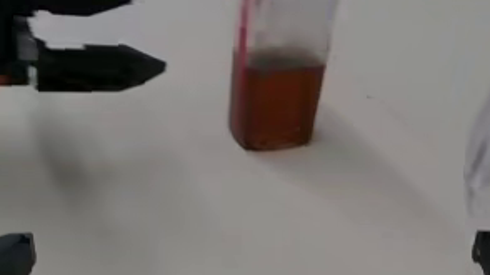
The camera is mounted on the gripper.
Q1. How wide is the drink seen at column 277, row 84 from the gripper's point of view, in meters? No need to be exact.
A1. 0.06 meters

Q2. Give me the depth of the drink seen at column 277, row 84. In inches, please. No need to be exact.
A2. 16 inches

